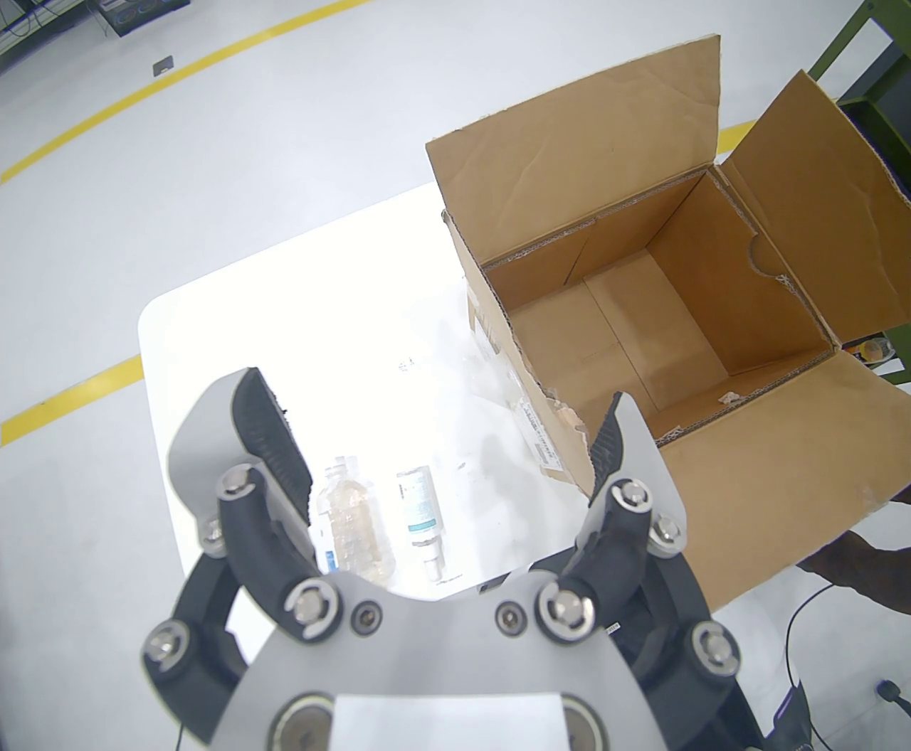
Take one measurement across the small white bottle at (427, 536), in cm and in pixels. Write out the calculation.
Real size: about 14.4 cm
Edges: (412, 469), (437, 582)
Apparent size = sqrt((437 - 412)^2 + (582 - 469)^2) = 116 px
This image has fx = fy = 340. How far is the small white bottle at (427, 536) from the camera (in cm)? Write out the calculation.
Depth = focal length * real size / apparent size = 340 * 14.4 / 116 = 42.2 cm
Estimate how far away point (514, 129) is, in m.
0.29
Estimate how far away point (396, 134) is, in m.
1.24
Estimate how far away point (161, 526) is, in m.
1.10
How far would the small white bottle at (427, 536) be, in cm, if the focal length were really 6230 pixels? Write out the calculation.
Depth = focal length * real size / apparent size = 6230 * 14.4 / 116 = 773.4 cm
